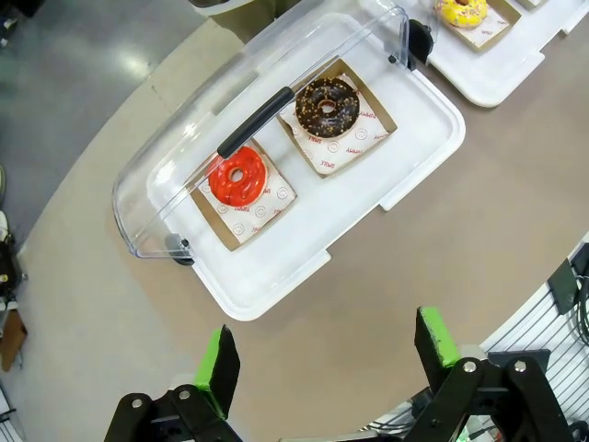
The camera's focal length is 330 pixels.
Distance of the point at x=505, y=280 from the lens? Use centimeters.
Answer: roughly 42.1 centimeters
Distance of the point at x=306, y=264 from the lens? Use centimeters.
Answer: roughly 46.5 centimeters
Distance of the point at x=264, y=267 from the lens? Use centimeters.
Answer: roughly 49.0 centimeters
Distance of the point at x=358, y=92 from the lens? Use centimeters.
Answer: roughly 45.5 centimeters
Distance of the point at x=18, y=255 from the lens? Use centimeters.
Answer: roughly 179.1 centimeters
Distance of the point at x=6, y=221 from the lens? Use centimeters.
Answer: roughly 191.1 centimeters
